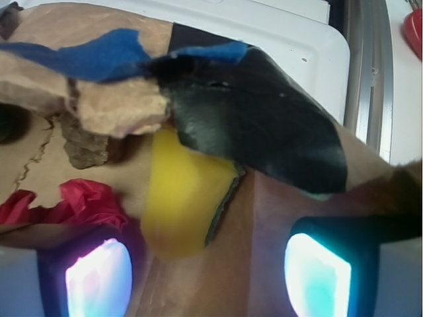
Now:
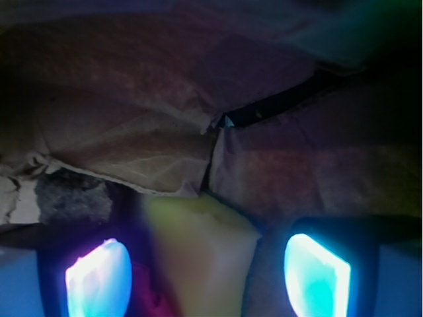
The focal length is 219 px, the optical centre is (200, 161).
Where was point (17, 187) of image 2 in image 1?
[51, 126]
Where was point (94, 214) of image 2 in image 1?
[98, 136]
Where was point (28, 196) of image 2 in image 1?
[58, 133]
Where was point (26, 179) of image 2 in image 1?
[58, 120]
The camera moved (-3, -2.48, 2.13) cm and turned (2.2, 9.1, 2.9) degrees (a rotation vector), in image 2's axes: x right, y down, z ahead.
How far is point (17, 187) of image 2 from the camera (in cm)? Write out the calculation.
Match in image 1: (51, 126)
Lens distortion: too large to triangulate
Depth: about 9.8 cm
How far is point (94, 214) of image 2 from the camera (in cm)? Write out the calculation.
Match in image 1: (98, 136)
Lens distortion: small
With the camera's turn undone = (98, 136) rotated by (-2.2, -9.1, -2.9) degrees = (51, 149)
Parallax in y = 149 - 214 = -65 px
Pixels from centre = 149 - 161 = -12 px
Depth = (focal length * move down - pixels from centre * move ahead) / parallax = (219 * (-2.48) - (-12) * 2.13) / (-65) = (-543.12 - (-25.56)) / (-65) = -517.56 / (-65) = 8.0 cm
